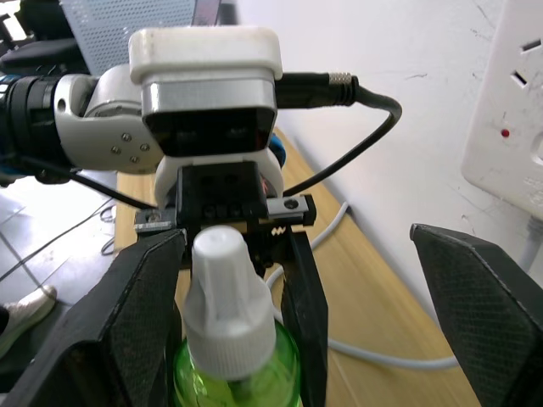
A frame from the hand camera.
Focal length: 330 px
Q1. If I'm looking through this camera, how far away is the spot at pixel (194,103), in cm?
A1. I'd estimate 10.2 cm.

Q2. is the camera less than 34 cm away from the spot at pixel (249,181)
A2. Yep

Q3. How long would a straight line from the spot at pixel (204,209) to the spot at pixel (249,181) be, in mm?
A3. The distance is about 23 mm.

